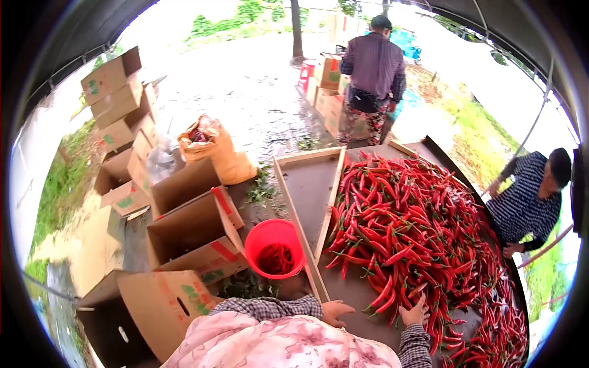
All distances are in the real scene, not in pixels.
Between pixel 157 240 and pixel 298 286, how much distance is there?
0.993 metres

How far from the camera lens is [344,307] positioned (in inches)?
17.22

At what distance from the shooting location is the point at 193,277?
661mm

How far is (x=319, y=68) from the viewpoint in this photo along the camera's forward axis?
1.799 metres

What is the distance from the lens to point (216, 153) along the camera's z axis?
117.6 centimetres

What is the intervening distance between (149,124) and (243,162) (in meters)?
1.283

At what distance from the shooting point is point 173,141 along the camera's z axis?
114.2cm

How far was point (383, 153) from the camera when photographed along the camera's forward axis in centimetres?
98.4

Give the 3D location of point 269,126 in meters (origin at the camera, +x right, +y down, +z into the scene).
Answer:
(-0.333, -0.749, 2.115)

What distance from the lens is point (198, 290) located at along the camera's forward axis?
0.629 metres

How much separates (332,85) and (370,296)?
1.975 meters

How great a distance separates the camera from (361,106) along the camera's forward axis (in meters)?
1.205

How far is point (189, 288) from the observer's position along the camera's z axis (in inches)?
22.87

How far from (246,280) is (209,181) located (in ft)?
2.244

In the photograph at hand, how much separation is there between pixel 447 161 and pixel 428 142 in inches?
8.00

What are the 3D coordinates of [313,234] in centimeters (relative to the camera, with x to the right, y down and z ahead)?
(5.6, 16.2, 67.9)

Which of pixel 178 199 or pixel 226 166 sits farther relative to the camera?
pixel 226 166

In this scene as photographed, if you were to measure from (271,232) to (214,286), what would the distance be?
1.926 ft

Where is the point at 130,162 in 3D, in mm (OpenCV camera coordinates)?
(-1332, -223, 1054)

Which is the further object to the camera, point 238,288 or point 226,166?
point 226,166
